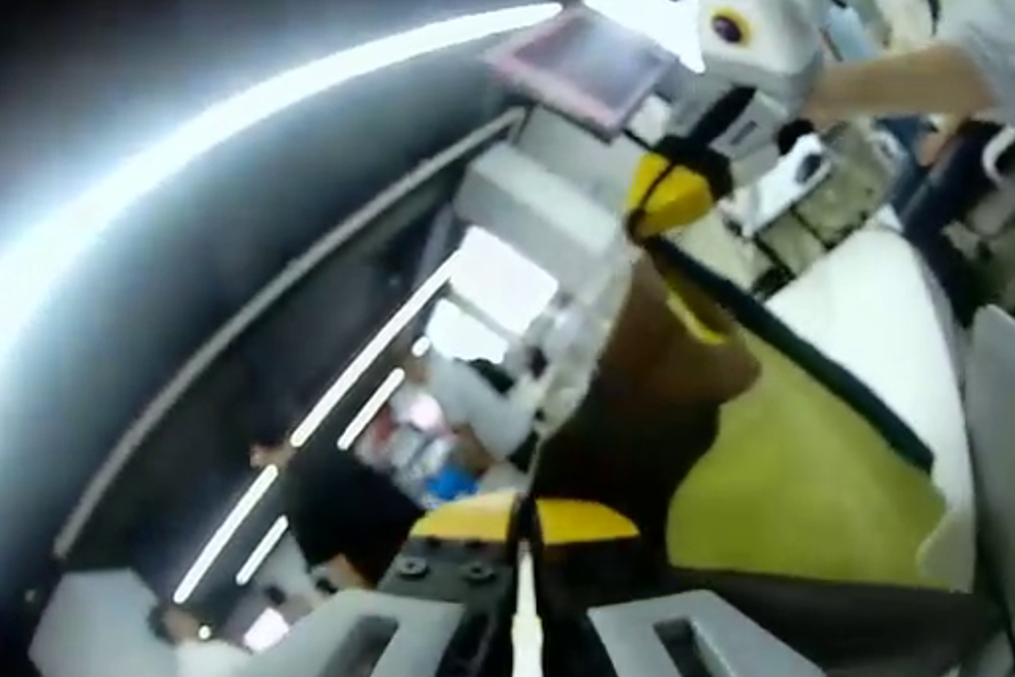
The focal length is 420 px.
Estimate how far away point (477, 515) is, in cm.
9.6
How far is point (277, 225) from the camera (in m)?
2.54
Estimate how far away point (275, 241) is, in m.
2.62
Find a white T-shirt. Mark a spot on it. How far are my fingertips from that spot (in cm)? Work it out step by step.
Where the fingertips would meet: at (513, 482), depth ≈ 12.4 cm
White T-shirt: at (467, 398), depth ≈ 229.2 cm
Ahead = object depth - fingertip depth = 229.2 - 12.4 = 216.8 cm
Right of the fingertips ≈ -29.6 cm
Down from the fingertips ≈ 38.2 cm
Distance = √(ahead² + right² + down²) = √(216.8² + (-29.6)² + 38.2²) = 222.1 cm
